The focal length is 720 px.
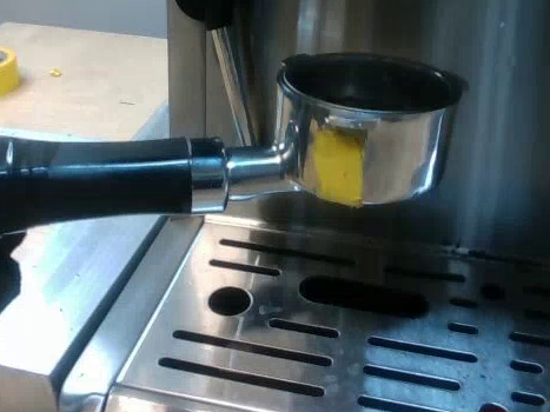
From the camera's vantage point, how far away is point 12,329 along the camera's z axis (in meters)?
0.311

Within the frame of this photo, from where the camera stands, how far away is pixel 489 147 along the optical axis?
0.316 metres

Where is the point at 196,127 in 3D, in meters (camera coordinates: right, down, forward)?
(-0.038, -0.038, 0.349)

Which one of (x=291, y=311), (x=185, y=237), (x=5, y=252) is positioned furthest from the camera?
(x=185, y=237)

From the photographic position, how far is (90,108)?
604mm

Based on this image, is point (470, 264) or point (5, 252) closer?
point (5, 252)

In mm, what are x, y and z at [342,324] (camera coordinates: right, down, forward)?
(28, 50, 306)

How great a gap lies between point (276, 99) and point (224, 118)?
0.034 m

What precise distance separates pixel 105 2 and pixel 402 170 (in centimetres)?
58.3

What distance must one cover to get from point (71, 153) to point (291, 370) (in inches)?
4.75

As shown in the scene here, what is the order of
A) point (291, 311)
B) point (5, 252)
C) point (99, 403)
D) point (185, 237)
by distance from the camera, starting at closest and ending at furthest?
point (5, 252) → point (99, 403) → point (291, 311) → point (185, 237)

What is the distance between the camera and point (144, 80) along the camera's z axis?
0.653m

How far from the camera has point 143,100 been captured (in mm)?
616

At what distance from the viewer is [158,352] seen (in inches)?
11.51

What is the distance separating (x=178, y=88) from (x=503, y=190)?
0.156 m

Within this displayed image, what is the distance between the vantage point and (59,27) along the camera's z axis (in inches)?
29.85

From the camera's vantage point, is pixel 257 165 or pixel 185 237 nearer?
pixel 257 165

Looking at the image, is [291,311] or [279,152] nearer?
[279,152]

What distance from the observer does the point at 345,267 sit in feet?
1.112

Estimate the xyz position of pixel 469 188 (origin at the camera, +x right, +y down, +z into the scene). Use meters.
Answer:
(0.088, -0.008, 0.328)

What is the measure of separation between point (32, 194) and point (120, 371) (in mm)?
93

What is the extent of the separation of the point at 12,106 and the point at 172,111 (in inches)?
12.46

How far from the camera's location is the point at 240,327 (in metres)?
0.304
